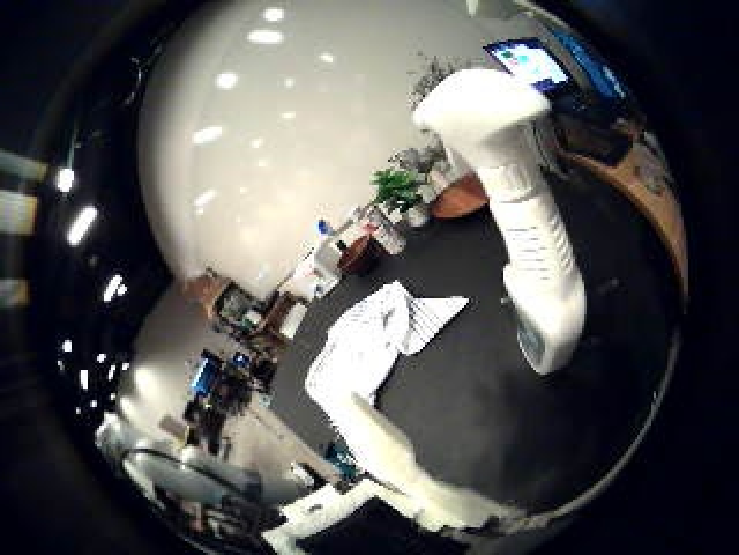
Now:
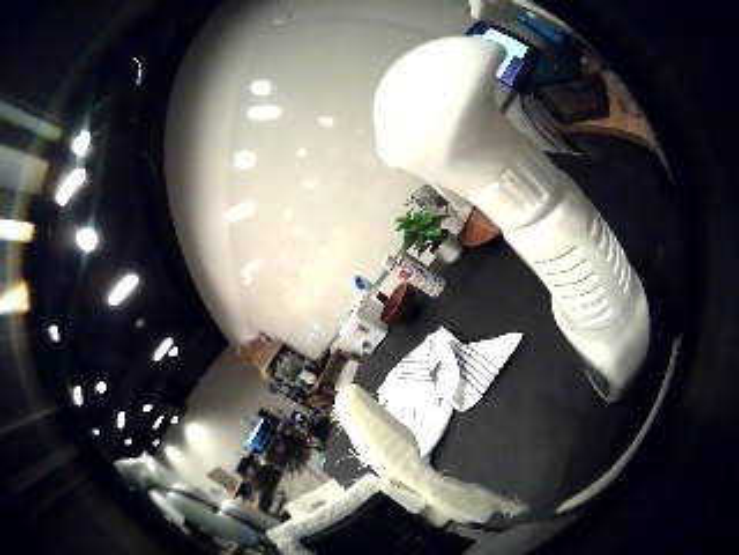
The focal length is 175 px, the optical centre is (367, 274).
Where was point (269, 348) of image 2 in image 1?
[216, 285]
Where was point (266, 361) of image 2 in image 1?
[213, 299]
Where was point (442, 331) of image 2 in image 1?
[396, 284]
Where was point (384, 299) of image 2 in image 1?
[343, 248]
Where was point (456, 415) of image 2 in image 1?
[401, 358]
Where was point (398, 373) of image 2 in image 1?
[349, 317]
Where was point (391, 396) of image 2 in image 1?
[340, 338]
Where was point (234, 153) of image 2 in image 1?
[221, 72]
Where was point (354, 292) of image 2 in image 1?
[315, 235]
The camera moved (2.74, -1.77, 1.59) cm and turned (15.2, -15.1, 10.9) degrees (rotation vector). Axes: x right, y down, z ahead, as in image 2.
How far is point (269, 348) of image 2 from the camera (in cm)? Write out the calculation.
Match in image 1: (216, 285)
Lens distortion: too large to triangulate
Estimated depth: about 216.1 cm
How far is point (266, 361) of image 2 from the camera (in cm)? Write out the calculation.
Match in image 1: (213, 299)
Lens distortion: too large to triangulate
Estimated depth: about 198.2 cm
